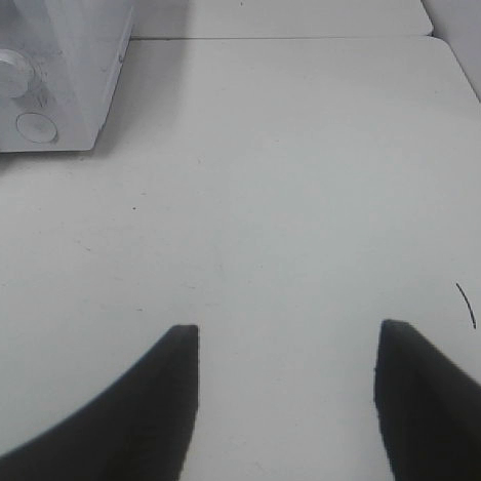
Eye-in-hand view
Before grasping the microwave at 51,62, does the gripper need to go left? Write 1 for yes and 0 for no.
1
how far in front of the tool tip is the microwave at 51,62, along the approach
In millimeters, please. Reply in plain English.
Looking down the gripper's axis, the fingertips are behind the microwave at 51,62 by 351 millimeters.
